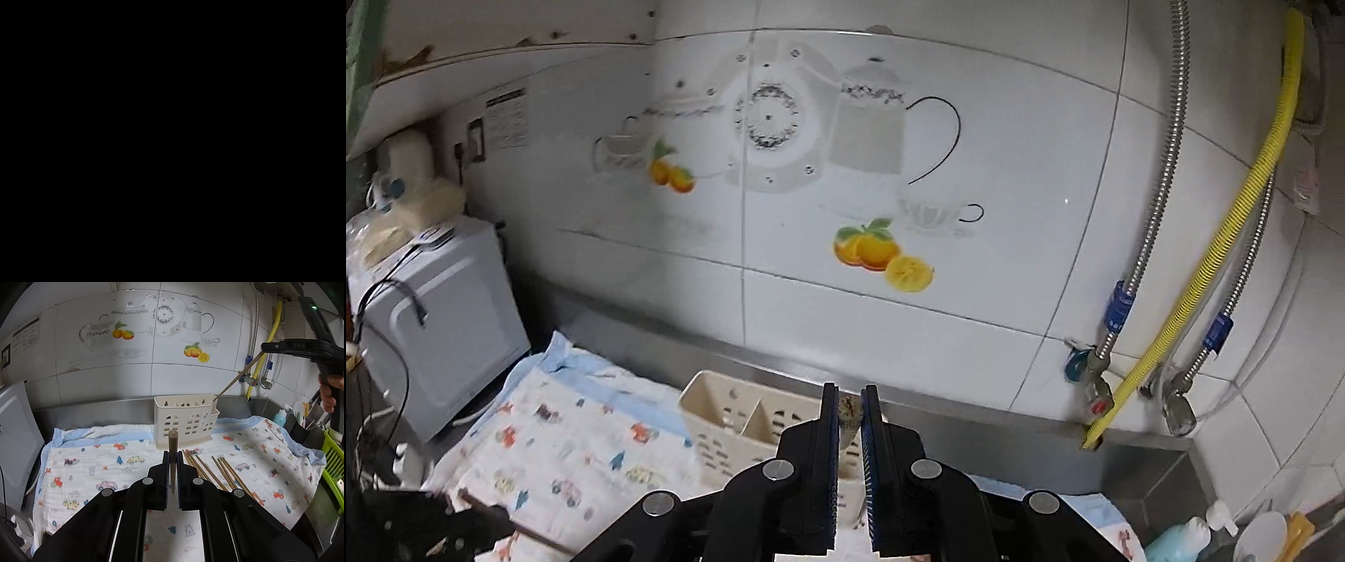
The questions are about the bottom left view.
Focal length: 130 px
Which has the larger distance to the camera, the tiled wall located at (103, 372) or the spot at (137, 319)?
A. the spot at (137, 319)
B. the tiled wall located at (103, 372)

B

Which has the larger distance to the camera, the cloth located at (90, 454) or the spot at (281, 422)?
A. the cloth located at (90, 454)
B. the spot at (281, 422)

B

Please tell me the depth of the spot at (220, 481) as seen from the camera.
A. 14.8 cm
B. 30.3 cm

B

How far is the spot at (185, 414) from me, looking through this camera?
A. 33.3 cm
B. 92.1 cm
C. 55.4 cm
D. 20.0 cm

A

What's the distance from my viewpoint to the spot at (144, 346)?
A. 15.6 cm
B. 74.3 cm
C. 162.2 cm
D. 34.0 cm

D

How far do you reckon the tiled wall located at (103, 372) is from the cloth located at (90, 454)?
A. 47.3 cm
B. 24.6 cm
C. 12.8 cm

B

